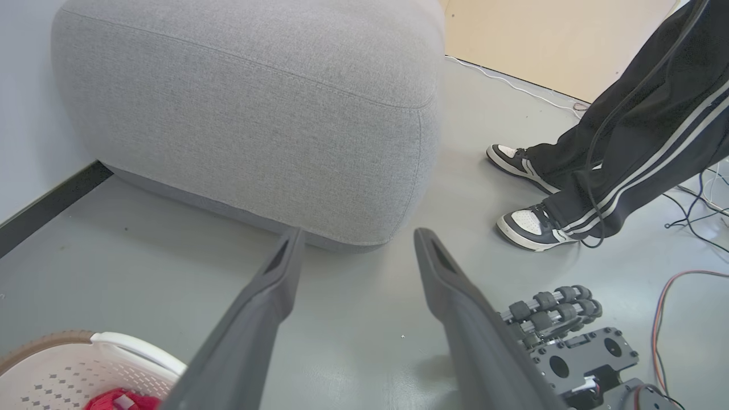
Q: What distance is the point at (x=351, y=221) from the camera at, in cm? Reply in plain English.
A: The z-distance from the camera to the point at (x=351, y=221) is 39.2 cm.
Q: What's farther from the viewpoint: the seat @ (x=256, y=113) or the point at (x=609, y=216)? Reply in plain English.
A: Of the seat @ (x=256, y=113) and the point at (x=609, y=216), the one with the larger depth is the point at (x=609, y=216).
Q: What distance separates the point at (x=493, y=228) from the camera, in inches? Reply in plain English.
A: The point at (x=493, y=228) has a depth from the camera of 27.8 in.
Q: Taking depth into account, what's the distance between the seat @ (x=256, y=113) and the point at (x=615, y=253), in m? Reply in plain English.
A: The 3D distance between the seat @ (x=256, y=113) and the point at (x=615, y=253) comes to 0.961 m.
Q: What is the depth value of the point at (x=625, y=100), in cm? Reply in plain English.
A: In camera coordinates, the point at (x=625, y=100) has a depth of 55.0 cm.
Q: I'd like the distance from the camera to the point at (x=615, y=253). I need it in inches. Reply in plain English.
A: The z-distance from the camera to the point at (x=615, y=253) is 29.4 in.
